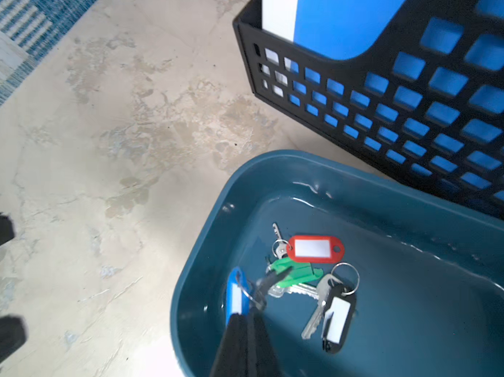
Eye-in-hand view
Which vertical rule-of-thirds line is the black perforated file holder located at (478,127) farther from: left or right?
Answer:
Left.
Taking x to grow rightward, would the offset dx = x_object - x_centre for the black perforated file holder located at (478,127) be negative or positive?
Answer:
Positive.
